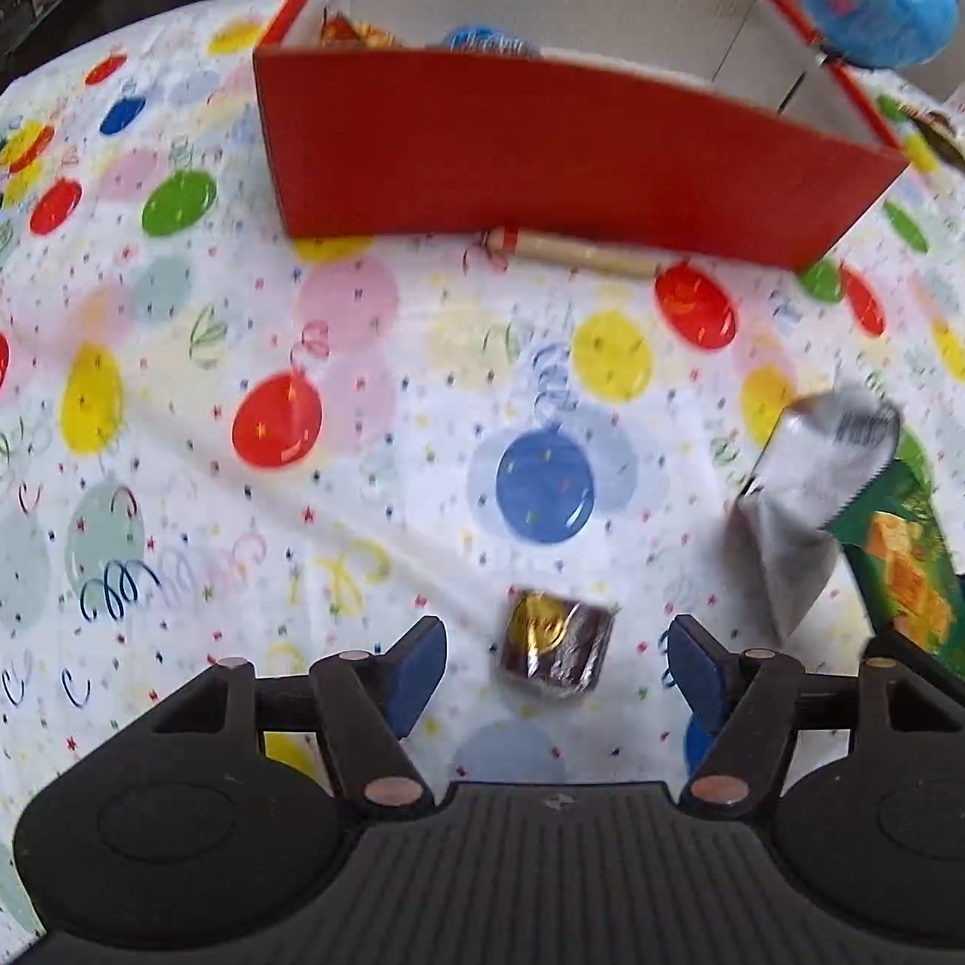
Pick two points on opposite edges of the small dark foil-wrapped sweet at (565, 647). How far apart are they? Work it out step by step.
Real size ≈ 3.5 cm
Opposite edges: (504, 634), (604, 656)
Size in the image = √((604 - 504)² + (656 - 634)²) = 102 px
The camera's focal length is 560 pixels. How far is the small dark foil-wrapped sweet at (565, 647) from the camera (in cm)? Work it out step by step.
Depth = focal length × real size / size in the image = 560 × 3.5 / 102 = 19.2 cm
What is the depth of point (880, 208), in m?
0.333
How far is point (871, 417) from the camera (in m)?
0.215
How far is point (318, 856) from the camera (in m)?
0.045
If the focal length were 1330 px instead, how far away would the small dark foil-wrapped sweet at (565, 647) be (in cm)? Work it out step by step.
Depth = focal length × real size / size in the image = 1330 × 3.5 / 102 = 45.6 cm
